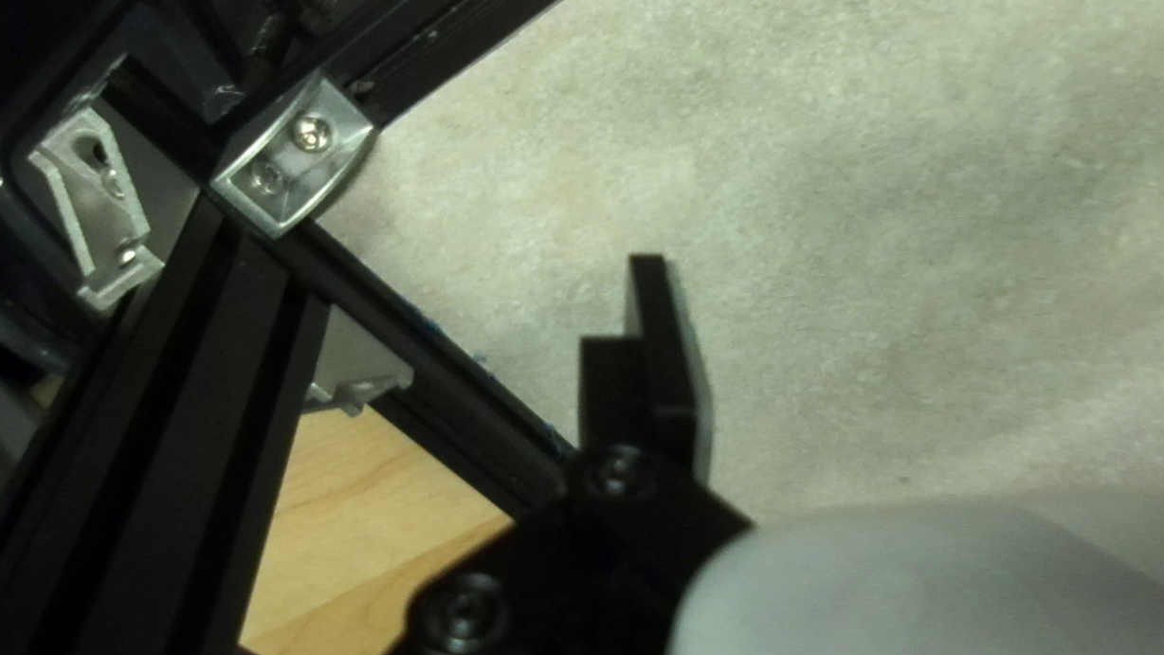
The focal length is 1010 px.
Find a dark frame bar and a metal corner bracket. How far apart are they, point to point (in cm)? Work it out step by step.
Dark frame bar: at (114, 508), depth ≈ 16.2 cm
Metal corner bracket: at (297, 154), depth ≈ 22.7 cm
Offset in the image plane ≈ 6.5 cm
Depth offset = 22.7 - 16.2 = 6.5 cm
Distance = sqrt(offset in the image plane^2 + depth offset^2) = sqrt(6.5^2 + 6.5^2) = 9.2 cm
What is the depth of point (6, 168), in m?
0.236
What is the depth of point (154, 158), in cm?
20.8
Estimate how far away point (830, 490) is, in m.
0.311
